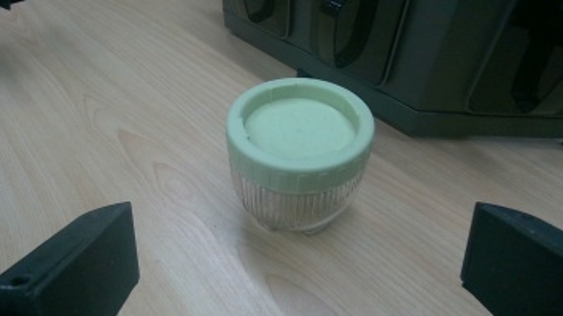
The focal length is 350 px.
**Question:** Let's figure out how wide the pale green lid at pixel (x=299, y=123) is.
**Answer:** 7.3 centimeters

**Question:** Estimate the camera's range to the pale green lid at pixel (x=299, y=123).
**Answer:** 19.5 centimeters

